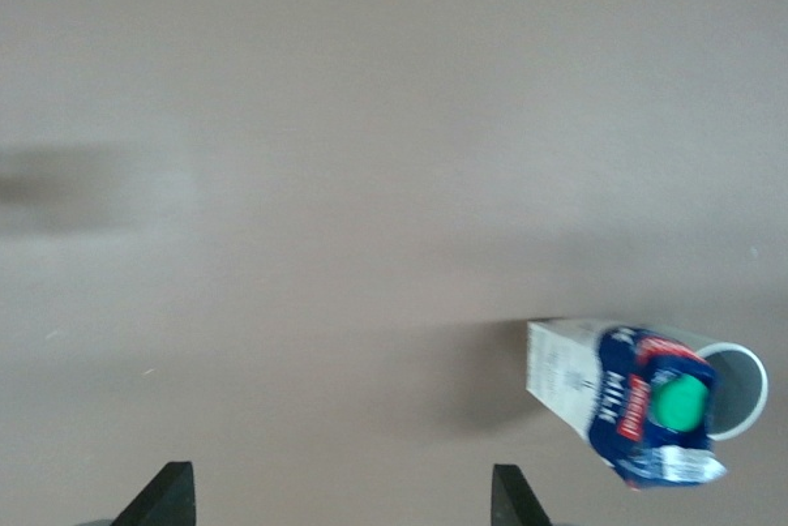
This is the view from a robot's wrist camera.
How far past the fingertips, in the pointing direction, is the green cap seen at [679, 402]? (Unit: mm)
About 162 mm
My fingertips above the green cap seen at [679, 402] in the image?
No
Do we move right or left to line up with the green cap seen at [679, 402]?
Right
